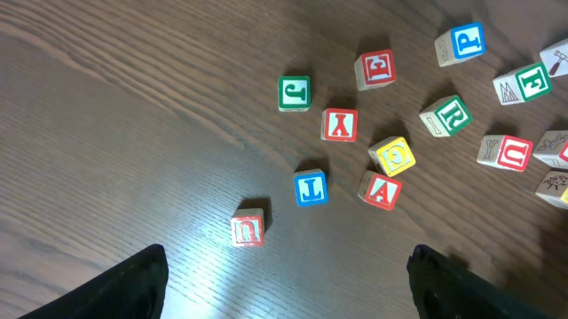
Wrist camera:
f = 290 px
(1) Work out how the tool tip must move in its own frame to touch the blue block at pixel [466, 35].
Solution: Right by 6.7in, up by 2.3in, forward by 8.8in
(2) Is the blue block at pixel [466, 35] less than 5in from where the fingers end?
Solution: No
